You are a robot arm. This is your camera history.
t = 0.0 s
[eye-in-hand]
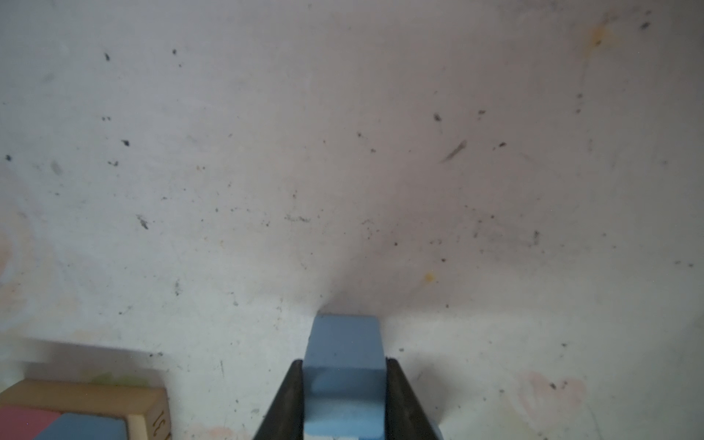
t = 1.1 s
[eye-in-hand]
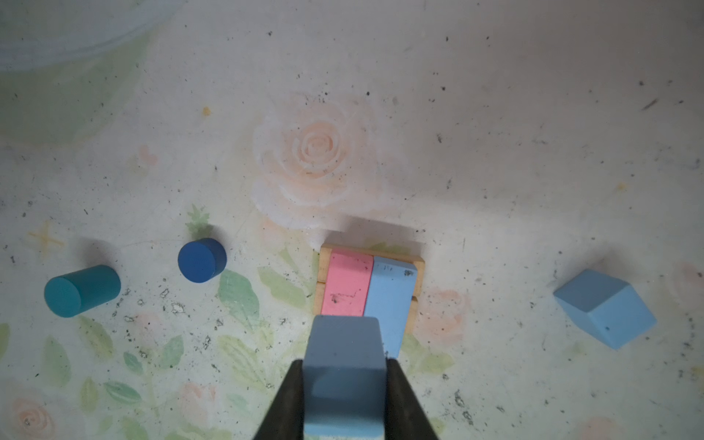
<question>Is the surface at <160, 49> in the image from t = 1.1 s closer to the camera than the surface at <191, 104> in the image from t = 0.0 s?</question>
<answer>no</answer>
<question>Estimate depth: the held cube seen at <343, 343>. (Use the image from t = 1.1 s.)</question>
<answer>approx. 3.8 inches</answer>
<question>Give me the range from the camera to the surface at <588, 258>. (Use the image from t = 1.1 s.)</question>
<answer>approx. 6.9 inches</answer>
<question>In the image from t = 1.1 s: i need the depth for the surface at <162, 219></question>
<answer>approx. 7.8 inches</answer>
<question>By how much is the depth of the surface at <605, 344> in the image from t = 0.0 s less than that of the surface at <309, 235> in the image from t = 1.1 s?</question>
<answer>3.0 inches</answer>
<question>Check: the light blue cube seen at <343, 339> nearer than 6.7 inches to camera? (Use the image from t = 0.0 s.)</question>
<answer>yes</answer>
